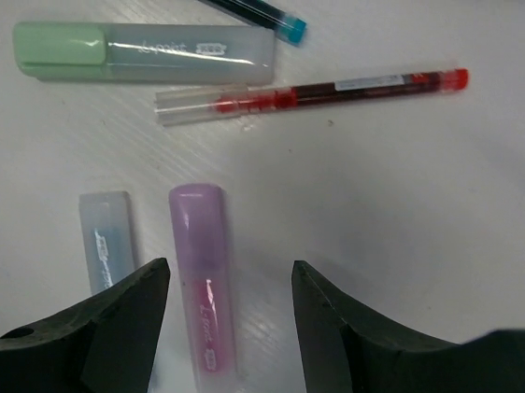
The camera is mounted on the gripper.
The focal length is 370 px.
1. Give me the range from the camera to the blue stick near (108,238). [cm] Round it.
19 centimetres
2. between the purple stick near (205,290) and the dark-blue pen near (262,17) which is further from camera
the purple stick
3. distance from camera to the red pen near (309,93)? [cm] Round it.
17 centimetres
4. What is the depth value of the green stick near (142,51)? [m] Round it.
0.16 metres
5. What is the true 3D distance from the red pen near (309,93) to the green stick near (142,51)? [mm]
78 millimetres
